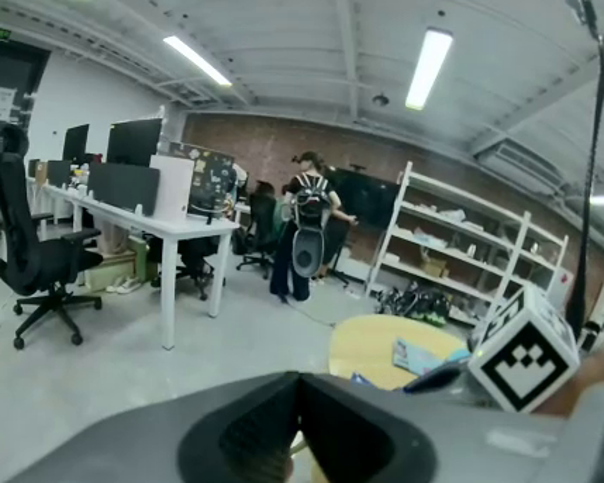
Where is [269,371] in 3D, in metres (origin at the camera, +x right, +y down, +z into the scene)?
(-0.199, 0.802, 1.158)

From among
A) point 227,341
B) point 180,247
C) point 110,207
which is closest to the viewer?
point 110,207

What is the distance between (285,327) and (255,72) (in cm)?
356.8

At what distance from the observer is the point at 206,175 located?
111.3cm

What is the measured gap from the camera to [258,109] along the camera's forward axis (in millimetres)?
3689

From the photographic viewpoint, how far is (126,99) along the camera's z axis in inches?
107.42

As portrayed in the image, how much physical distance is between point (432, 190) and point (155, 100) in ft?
17.115

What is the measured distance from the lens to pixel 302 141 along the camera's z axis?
367.0 centimetres

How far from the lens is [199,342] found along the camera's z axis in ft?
3.948

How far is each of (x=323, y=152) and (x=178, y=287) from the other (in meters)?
3.093

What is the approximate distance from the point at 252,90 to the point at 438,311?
478.2 cm

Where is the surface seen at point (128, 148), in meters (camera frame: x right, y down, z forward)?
(-1.057, -0.605, 1.049)

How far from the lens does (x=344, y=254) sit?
11.976ft

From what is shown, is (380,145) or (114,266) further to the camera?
(380,145)

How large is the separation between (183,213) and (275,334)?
112.0 cm

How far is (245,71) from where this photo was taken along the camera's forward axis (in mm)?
2832

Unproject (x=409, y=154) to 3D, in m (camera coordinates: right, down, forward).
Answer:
(1.792, -1.497, 3.299)

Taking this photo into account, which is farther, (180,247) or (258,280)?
(258,280)

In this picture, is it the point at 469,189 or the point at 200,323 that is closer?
the point at 200,323

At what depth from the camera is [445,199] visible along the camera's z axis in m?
3.126

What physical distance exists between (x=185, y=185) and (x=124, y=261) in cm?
118.9

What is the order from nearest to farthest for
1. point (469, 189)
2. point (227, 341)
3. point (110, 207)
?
point (110, 207)
point (227, 341)
point (469, 189)

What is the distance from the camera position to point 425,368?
0.410 metres
